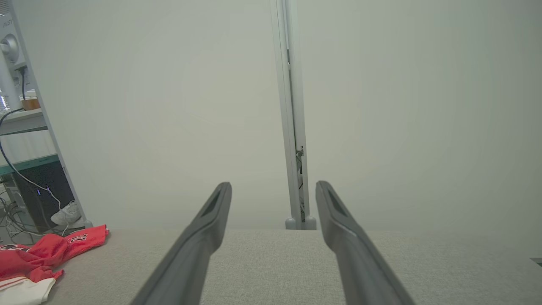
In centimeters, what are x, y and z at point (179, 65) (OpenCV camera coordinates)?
(-29.2, -33.5, 66.5)

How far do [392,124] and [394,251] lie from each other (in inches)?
15.59

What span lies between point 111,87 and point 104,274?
660 millimetres

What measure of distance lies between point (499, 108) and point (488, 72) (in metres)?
0.104

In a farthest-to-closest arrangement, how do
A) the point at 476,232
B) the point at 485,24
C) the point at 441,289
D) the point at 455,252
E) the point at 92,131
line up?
the point at 92,131 > the point at 476,232 > the point at 485,24 > the point at 455,252 > the point at 441,289

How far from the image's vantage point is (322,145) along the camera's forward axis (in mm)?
665

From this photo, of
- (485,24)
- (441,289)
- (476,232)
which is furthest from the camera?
(476,232)

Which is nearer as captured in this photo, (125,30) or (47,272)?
(47,272)

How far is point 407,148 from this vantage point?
24.21 inches

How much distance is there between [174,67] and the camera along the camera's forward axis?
670mm

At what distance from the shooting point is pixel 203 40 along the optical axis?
63.1 centimetres

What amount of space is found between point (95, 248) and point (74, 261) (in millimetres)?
50

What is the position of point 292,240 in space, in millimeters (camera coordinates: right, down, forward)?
(44, 146, 425)

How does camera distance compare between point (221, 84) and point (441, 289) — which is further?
point (221, 84)

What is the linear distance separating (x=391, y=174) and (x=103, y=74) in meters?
1.029

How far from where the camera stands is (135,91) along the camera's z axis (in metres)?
0.717

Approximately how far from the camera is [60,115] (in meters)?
0.802

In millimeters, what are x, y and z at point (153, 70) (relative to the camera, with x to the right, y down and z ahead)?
(-391, -329, 685)

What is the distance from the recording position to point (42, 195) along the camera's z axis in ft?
4.493

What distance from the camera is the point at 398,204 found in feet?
2.195

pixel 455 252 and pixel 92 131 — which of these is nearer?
pixel 455 252

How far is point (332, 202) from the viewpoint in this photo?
3.55 inches

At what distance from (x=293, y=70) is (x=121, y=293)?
0.648 meters
